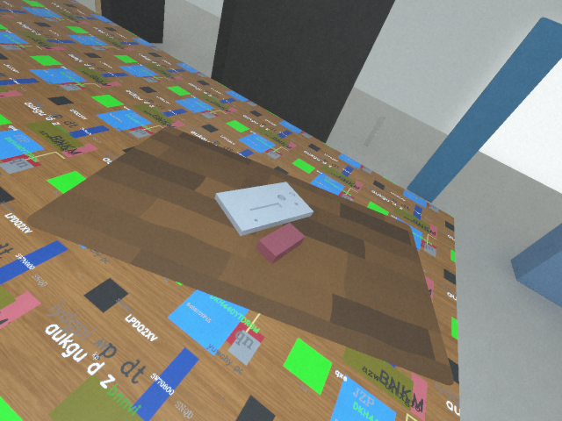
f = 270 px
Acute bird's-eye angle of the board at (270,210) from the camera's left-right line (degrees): 36 deg
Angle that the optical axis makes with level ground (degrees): 38 deg
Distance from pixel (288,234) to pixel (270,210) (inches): 2 in
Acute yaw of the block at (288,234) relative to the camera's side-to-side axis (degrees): 48 deg
